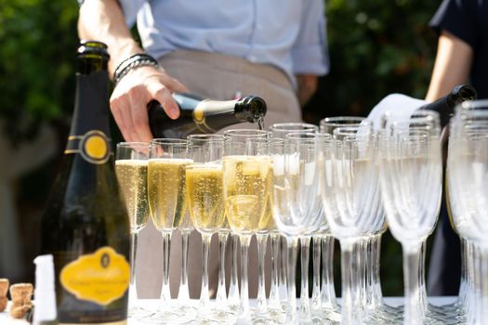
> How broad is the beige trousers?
39 cm
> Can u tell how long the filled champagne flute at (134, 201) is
25 cm
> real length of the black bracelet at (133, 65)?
7 cm
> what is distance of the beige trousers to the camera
206 cm
